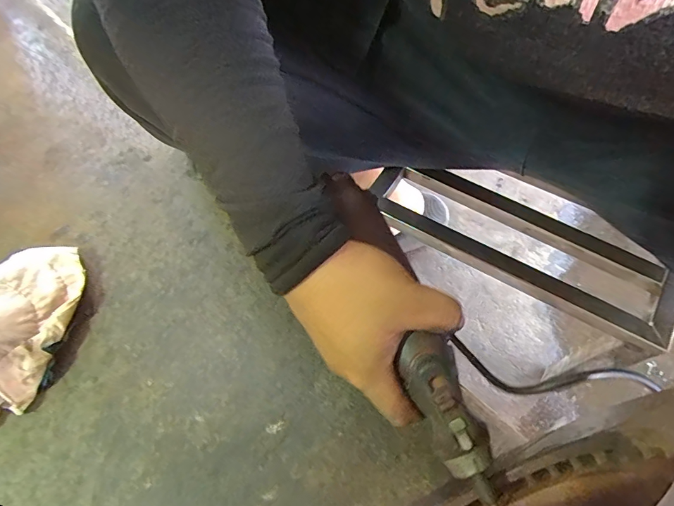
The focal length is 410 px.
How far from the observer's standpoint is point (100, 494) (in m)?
0.302

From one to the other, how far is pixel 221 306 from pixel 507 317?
408 millimetres

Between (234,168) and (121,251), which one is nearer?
(234,168)

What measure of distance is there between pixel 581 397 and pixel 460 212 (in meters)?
0.308

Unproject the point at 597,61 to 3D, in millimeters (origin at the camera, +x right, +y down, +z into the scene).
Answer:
(100, -74, 159)

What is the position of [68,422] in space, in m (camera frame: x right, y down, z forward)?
(-0.214, 0.136, 0.323)

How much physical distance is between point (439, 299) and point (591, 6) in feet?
0.456

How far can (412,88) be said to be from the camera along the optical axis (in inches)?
12.40

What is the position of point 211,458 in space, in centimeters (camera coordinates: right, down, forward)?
(-9.6, 15.7, 30.7)

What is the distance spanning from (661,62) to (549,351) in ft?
1.583

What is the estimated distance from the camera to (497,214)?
1.393ft

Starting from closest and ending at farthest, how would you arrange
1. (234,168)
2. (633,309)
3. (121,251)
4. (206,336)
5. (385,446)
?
1. (234,168)
2. (385,446)
3. (206,336)
4. (121,251)
5. (633,309)

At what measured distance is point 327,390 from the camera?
32.5cm

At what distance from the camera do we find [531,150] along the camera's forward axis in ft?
1.042

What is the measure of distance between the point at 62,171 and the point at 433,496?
0.482 meters

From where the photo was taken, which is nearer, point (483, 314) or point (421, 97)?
point (421, 97)

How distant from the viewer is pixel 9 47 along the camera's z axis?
0.557m

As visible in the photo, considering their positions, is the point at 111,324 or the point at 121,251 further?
the point at 121,251

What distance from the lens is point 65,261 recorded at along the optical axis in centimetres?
37.8

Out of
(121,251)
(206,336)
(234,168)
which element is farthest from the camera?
(121,251)

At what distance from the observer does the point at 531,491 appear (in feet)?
0.736

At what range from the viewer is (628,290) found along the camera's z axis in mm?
575

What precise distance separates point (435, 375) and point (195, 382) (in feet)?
0.681
